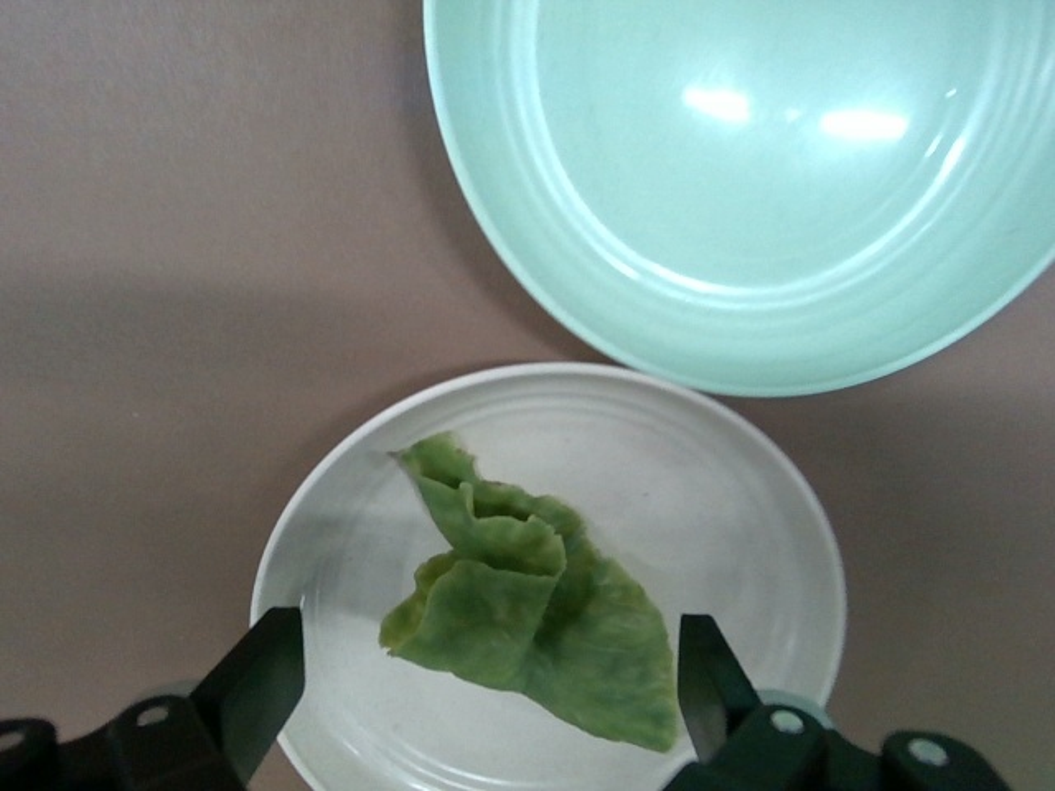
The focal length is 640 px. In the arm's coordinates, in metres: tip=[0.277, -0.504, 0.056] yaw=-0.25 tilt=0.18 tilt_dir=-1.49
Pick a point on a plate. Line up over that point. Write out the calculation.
Plate: pixel (686, 495)
Where the gripper would land: (492, 578)
Offset right in the picture ≈ 0.065 m
Offset up in the picture ≈ 0.016 m
Picture right, in the arm's axes = (cos(yaw), sin(yaw)) = (cos(-0.25), sin(-0.25)) = (0.969, -0.247)
Picture up, in the arm's axes = (-sin(yaw), cos(yaw)) = (0.247, 0.969)
Move = offset right × picture right + offset up × picture up = 0.065 × (0.969, -0.247) + 0.016 × (0.247, 0.969) = (0.067, -0.001) m
Target = tip + move = (0.277, -0.504) + (0.067, -0.001) = (0.344, -0.505) m
Length of the move = √(0.067² + (-0.001)²) = 0.067 m
Lined up to begin with (within 0.02 m)? 0.067 ≥ 0.02, so no
